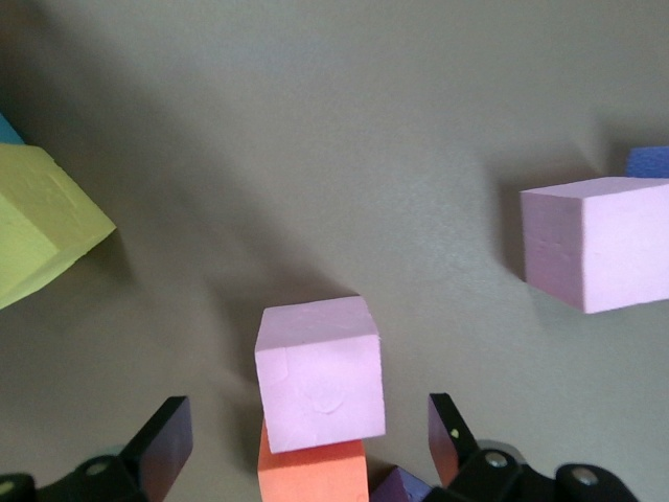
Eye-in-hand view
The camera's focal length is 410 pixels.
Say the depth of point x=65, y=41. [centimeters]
Maybe 21 cm.
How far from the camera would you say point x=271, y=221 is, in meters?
Approximately 0.24 m.
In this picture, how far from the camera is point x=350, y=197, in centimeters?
About 25 cm from the camera.
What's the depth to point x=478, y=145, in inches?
It's roughly 10 in from the lens.
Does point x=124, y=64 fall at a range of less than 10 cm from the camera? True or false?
false
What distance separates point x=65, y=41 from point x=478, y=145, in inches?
9 in or so.
